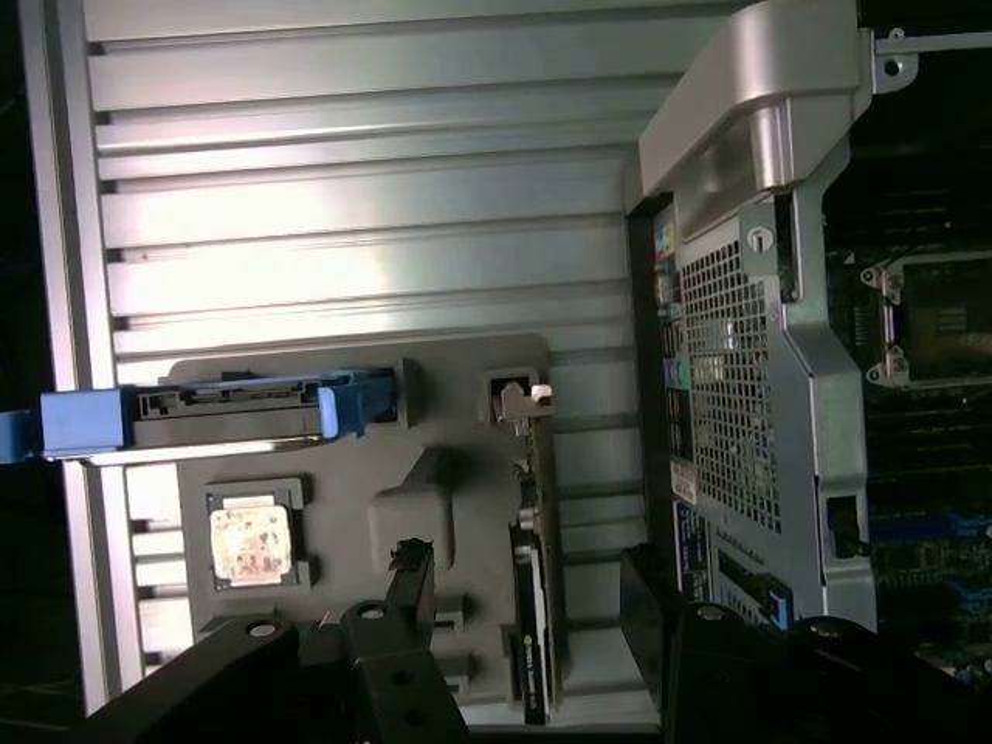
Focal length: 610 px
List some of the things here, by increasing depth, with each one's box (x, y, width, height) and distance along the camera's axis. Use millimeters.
1. silver metal computer case: [625, 0, 251, 628]; 224 mm
2. cpu processor: [206, 479, 107, 115]; 335 mm

